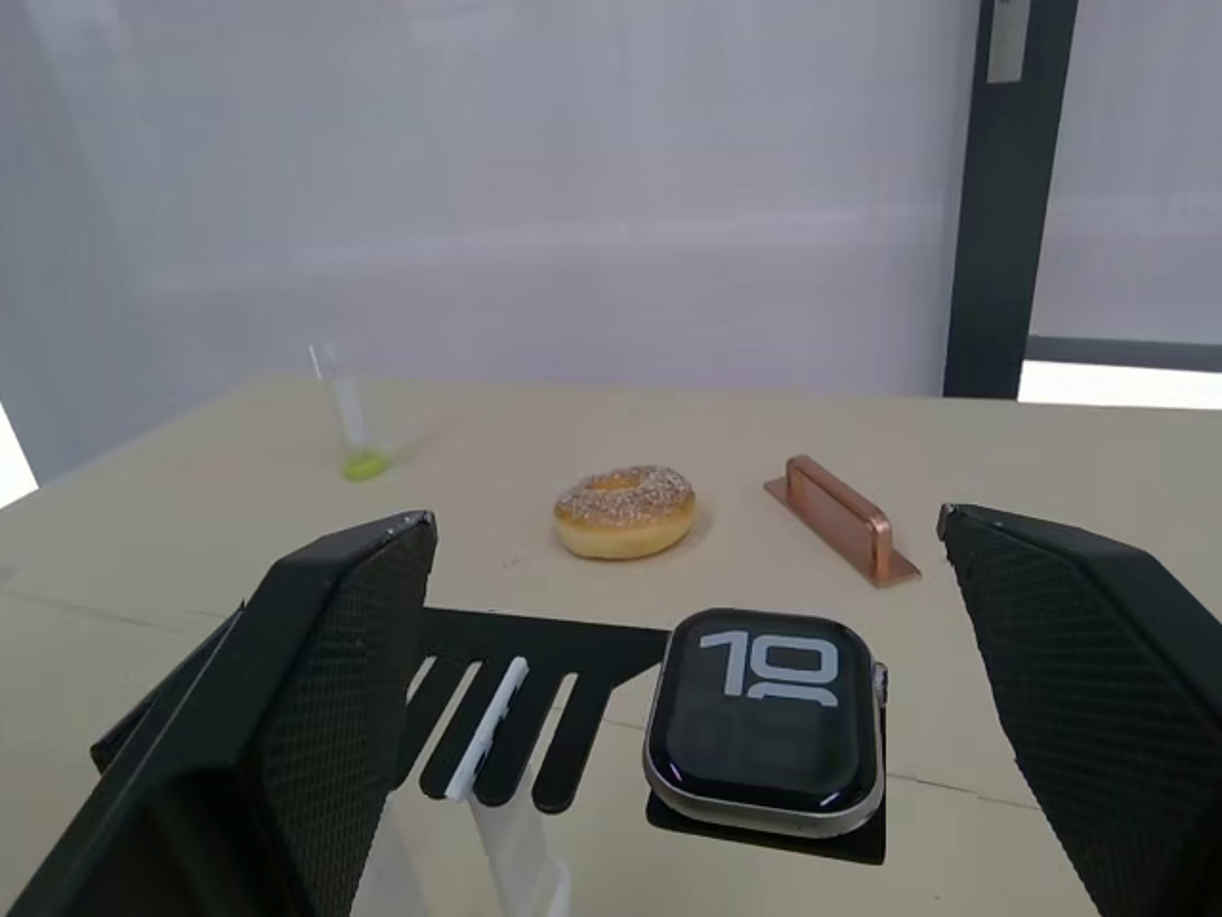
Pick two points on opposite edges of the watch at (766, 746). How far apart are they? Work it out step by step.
Actual size: about 3.8 cm
Edges: (758, 832), (780, 613)
Size in the image = sqrt((780 - 758)^2 + (832 - 613)^2) = 220 px
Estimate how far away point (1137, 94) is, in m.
0.651
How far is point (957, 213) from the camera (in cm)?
71.7
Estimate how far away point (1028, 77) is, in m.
0.618
